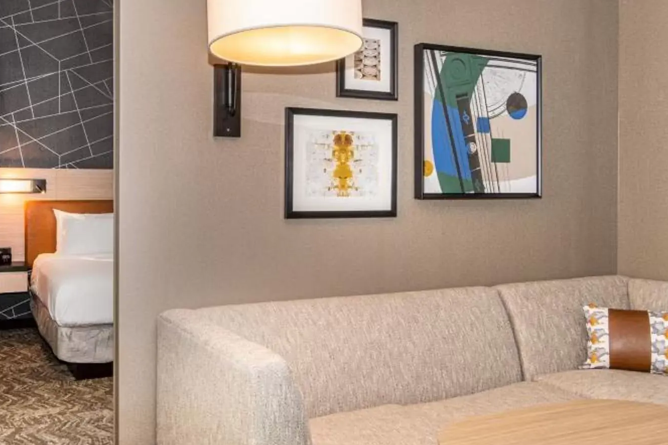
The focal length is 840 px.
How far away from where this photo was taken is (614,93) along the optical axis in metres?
4.07

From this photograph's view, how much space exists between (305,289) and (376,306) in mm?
370

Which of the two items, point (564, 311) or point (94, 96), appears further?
point (94, 96)

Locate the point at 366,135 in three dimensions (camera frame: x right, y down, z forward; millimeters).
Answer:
(137, -345, 3436)

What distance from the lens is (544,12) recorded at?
3853 millimetres

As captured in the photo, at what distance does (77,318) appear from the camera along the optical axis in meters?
5.30

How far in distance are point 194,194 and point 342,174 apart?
611 mm

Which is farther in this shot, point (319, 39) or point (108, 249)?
point (108, 249)

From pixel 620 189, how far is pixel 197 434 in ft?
8.36

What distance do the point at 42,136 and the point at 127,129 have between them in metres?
4.71

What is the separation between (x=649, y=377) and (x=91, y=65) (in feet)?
19.1

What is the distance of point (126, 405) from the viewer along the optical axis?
3048 millimetres

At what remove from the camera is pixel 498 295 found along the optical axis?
3390 mm

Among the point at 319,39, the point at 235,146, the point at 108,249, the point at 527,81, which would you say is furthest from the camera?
the point at 108,249

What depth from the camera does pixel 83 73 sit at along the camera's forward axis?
296 inches

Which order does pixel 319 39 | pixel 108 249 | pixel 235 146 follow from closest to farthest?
pixel 319 39, pixel 235 146, pixel 108 249

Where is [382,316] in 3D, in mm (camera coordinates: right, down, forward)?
(181, 349, 3057)

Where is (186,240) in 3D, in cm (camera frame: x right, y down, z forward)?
(-54, 7, 312)

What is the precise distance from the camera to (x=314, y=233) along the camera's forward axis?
3.34 meters

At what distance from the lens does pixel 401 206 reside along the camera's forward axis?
3515 millimetres

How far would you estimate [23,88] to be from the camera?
7.31 m

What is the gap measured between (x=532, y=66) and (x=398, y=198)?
0.91 metres
